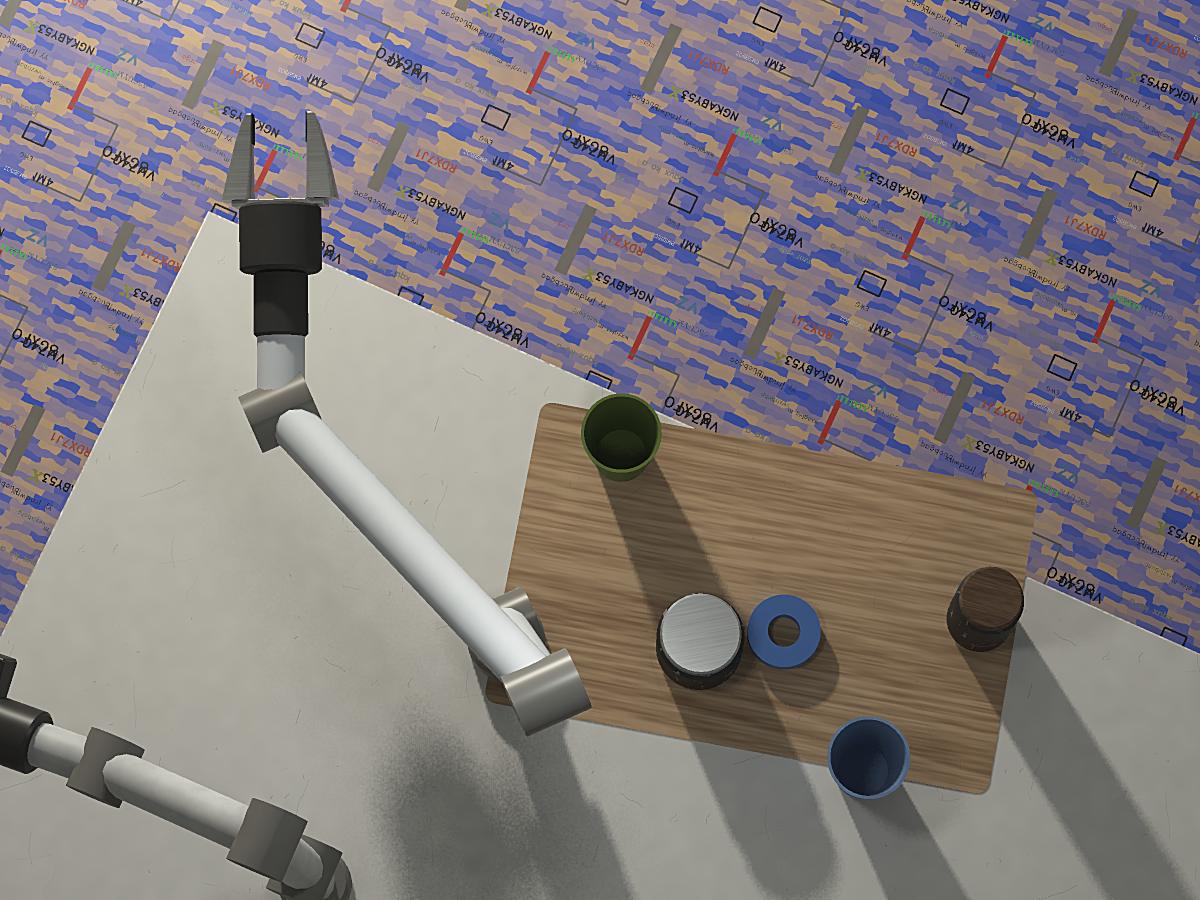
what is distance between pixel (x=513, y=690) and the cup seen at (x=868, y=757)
about 1.8 feet

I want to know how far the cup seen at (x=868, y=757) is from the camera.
about 13.3 feet

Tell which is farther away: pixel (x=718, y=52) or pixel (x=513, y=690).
pixel (x=718, y=52)

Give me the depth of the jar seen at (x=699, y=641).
about 13.1 feet

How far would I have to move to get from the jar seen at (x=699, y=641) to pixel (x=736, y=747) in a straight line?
about 0.5 feet

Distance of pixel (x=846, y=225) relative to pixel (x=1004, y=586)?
about 3.4 feet

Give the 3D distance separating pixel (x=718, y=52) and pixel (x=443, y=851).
about 4.2 feet

